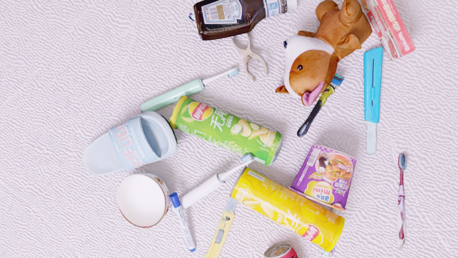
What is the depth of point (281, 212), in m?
0.60
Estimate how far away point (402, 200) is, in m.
0.63
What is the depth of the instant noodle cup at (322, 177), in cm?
61.7
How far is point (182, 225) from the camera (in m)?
0.68
